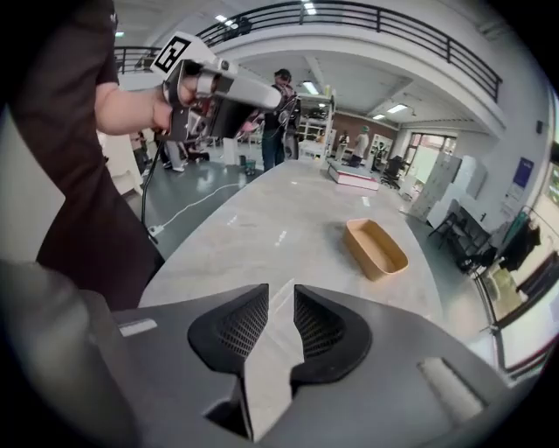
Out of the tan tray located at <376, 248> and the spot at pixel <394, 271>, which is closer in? Going with the spot at pixel <394, 271>.
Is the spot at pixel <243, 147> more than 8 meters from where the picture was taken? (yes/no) No
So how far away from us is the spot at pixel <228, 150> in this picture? That's 2.84 meters.
